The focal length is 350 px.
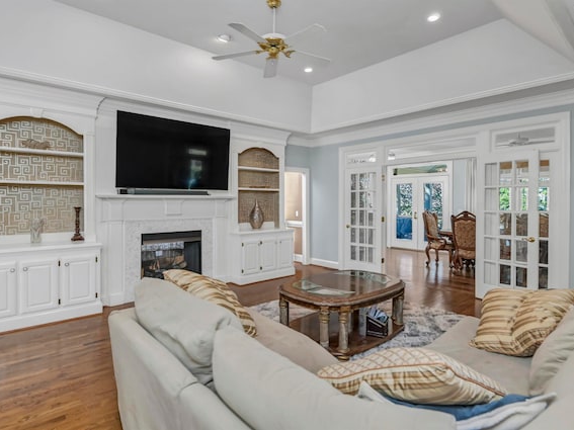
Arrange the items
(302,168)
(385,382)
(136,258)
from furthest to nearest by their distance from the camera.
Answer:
1. (302,168)
2. (136,258)
3. (385,382)

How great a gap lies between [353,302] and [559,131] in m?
3.63

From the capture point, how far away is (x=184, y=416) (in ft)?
3.74

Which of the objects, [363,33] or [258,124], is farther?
[258,124]

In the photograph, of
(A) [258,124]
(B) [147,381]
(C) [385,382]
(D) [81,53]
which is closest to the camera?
(C) [385,382]

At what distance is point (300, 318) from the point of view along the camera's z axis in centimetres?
372

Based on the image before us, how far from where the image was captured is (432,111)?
5202 millimetres

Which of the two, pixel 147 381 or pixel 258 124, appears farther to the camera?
pixel 258 124

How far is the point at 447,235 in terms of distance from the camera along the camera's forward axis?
725 cm

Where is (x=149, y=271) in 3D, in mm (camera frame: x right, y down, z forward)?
(-1955, 804, 4911)

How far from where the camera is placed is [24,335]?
3.42m

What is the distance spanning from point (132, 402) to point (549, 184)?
509 cm

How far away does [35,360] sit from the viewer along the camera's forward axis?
289 centimetres

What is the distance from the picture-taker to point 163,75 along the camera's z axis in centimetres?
451

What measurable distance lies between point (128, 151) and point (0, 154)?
1330 mm

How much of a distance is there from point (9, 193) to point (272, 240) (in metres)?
3.72

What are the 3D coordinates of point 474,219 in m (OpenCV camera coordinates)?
(3.28, 0.07, 6.30)

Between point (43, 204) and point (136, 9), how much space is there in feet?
8.15

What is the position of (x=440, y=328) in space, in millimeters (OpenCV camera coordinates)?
(1591, 1176, 3710)

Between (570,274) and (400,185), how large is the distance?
653cm

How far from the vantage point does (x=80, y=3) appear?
360 centimetres

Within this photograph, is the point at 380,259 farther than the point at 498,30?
Yes

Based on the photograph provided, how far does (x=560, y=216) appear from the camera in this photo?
4425 millimetres
